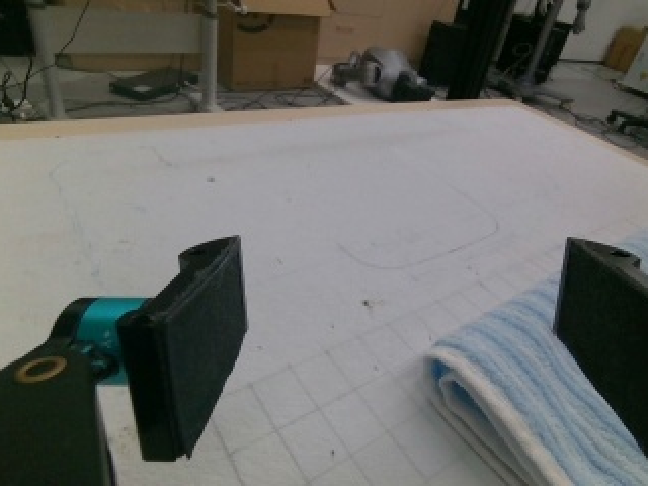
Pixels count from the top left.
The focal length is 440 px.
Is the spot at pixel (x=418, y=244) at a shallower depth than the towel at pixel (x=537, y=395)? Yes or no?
No.
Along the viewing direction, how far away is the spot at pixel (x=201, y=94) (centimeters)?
213.7 cm.
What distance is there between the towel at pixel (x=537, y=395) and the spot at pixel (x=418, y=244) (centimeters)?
13.7 cm.
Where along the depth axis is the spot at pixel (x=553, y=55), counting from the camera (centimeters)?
334.8 cm.
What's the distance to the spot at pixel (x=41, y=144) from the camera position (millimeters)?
330 mm.
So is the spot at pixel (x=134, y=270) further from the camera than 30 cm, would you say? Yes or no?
No.
